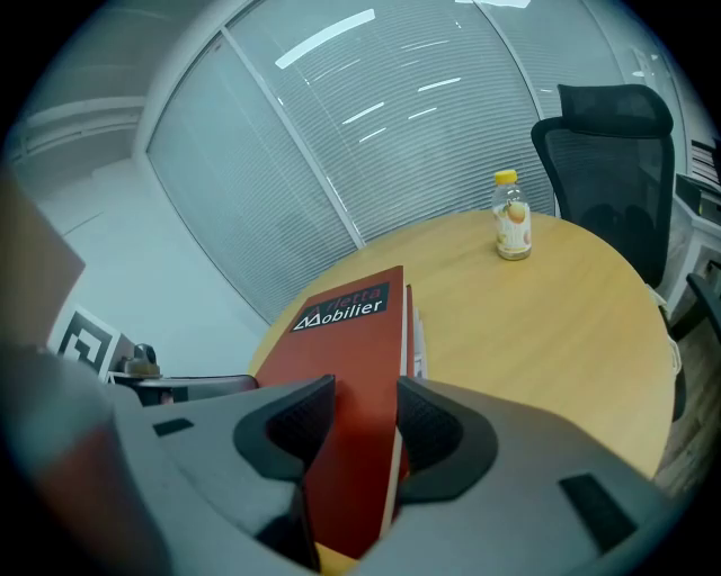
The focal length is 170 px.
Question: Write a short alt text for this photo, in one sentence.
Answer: A gripper reaches around a red book at a round wooden table in an office.

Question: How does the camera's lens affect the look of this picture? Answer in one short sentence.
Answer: The wide fisheye lens bends straight lines and leaves the corners black.

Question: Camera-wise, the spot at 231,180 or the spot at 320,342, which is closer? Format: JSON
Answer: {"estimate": "spot at 320,342"}

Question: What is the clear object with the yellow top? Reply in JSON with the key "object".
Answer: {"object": "bottle"}

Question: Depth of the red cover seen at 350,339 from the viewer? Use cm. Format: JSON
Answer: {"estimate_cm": 13.5}

